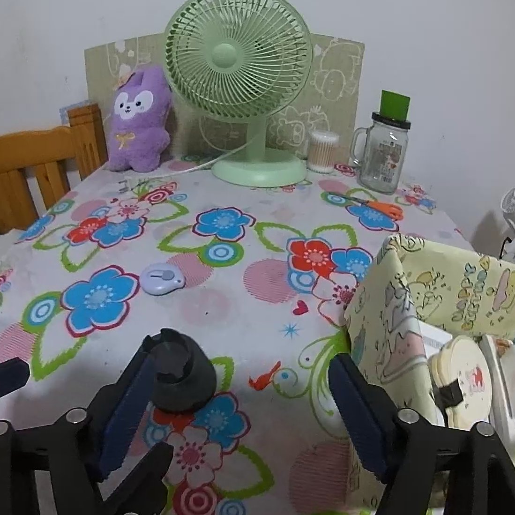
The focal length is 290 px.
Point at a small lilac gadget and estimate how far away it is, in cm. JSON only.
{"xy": [159, 279], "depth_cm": 26.7}
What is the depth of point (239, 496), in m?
0.139
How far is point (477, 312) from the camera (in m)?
0.180
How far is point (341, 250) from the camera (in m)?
0.324
